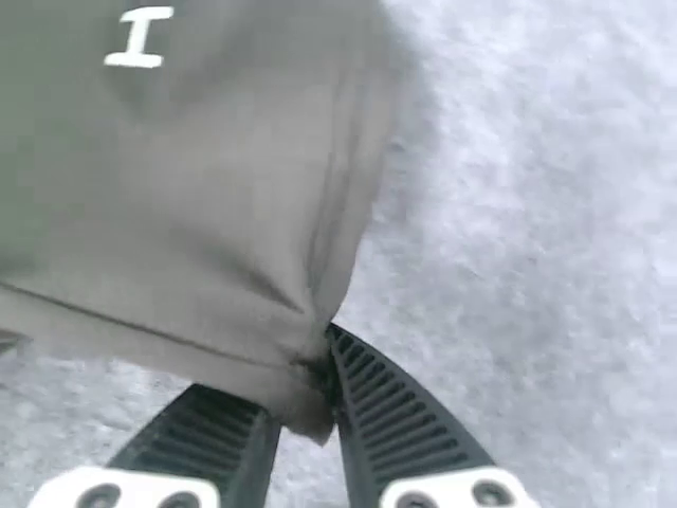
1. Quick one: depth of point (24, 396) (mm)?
189 mm
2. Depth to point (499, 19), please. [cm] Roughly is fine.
19 cm
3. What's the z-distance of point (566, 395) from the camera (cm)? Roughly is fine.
23 cm
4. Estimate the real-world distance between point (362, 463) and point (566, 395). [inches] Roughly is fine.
7 in
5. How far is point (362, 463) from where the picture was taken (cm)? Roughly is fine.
9 cm
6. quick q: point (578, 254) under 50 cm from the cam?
yes
